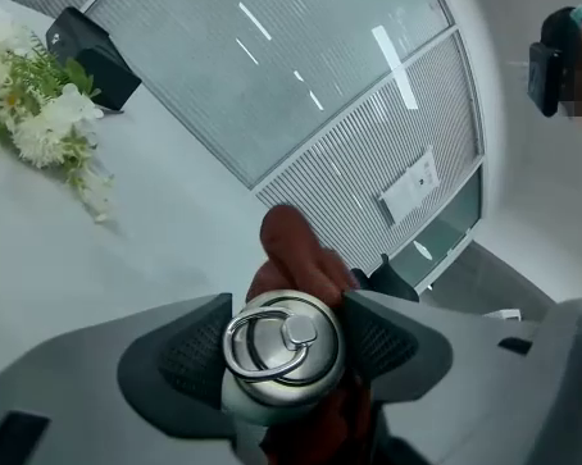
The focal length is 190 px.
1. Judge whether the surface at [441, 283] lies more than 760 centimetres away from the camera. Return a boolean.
false
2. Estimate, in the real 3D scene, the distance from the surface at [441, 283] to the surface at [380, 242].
around 304.8 centimetres
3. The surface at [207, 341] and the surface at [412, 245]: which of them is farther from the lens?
the surface at [412, 245]
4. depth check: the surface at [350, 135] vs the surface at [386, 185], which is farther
the surface at [386, 185]
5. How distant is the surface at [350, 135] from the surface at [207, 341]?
around 93.8 centimetres
